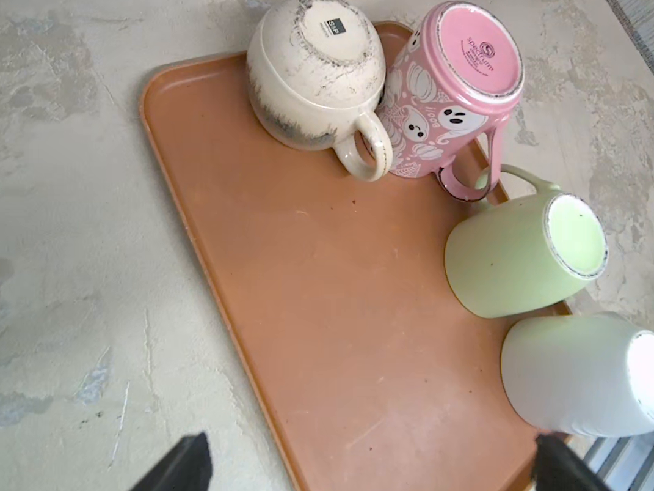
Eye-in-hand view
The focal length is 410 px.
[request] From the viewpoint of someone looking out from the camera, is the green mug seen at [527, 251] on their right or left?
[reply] right
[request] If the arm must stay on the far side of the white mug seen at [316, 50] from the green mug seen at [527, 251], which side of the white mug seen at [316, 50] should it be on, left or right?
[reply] left
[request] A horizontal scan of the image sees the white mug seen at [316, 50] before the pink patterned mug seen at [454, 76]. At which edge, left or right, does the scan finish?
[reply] right
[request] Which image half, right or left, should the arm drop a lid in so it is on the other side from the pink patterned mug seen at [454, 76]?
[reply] left
